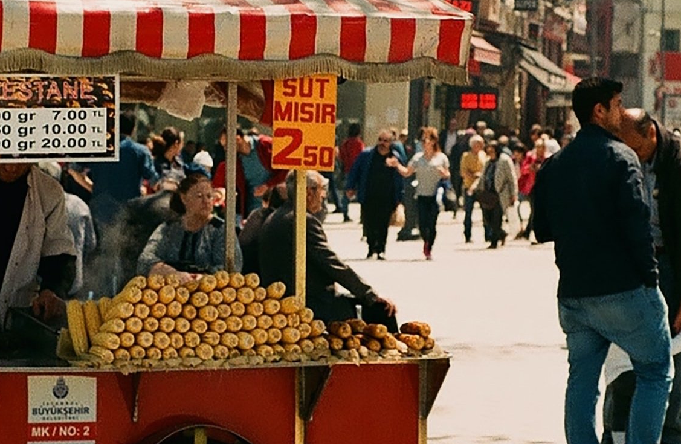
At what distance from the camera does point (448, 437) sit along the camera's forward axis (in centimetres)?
1135

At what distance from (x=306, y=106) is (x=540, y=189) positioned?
2.84 m

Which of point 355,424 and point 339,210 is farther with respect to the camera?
point 339,210

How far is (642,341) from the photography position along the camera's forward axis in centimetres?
919

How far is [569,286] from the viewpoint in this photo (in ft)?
30.4

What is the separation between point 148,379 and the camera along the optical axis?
662 cm

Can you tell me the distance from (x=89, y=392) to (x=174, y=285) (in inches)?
18.3

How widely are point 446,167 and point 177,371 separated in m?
22.5

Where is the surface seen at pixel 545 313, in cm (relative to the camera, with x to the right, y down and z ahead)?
(192, 86, 1906)

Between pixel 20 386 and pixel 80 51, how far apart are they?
1.10 m

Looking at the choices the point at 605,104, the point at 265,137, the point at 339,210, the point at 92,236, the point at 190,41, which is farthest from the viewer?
the point at 339,210

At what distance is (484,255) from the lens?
28015 mm

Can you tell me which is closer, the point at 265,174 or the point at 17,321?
the point at 17,321

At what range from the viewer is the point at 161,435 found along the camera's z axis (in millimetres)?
6609

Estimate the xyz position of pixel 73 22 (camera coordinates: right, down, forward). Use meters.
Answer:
(-0.84, -0.63, 6.36)

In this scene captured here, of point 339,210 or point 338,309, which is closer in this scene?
point 338,309

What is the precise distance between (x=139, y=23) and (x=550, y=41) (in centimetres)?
6865

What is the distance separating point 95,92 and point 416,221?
2579 centimetres

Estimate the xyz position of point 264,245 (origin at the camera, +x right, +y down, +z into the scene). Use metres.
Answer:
(-0.41, 0.13, 10.86)

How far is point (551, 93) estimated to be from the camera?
71.6 meters

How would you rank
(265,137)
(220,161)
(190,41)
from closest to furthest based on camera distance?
(190,41)
(265,137)
(220,161)

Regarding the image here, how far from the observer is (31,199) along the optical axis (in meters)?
7.66

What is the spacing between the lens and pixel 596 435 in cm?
938
